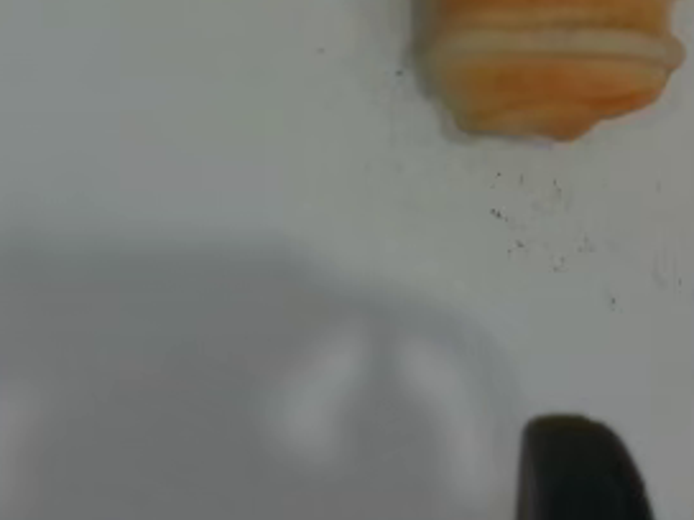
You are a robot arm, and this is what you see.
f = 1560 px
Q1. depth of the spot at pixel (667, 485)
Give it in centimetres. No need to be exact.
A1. 36

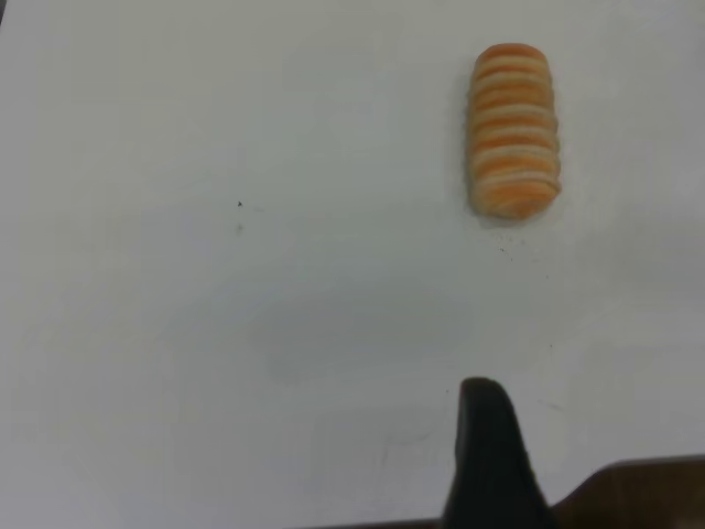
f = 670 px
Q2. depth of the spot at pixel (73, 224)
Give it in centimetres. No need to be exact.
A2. 48

